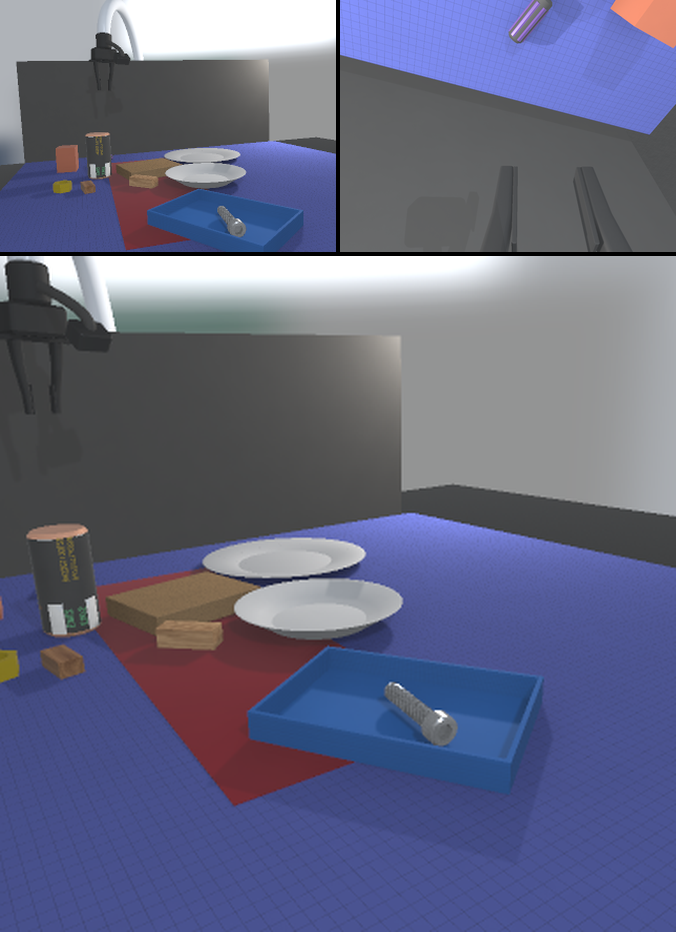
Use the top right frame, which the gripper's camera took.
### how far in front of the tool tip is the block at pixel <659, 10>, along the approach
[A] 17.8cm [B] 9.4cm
A

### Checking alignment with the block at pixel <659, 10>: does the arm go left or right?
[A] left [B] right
B

